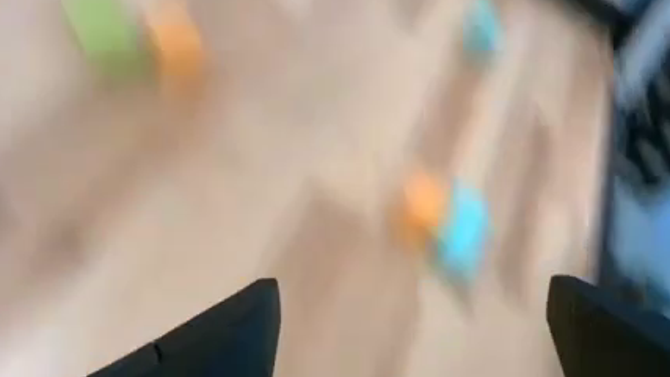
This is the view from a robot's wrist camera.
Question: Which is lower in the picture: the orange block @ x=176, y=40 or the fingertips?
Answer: The fingertips.

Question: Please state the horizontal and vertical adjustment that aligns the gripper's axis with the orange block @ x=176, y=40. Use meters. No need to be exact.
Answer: 0.14 m to the left, then 0.05 m up.

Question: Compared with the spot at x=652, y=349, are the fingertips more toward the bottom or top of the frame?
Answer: Top.

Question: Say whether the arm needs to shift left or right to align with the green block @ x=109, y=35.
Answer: Left.

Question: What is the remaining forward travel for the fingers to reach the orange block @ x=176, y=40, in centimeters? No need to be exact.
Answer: About 26 cm.

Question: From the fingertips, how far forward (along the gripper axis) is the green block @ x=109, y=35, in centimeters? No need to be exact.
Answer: About 24 cm.

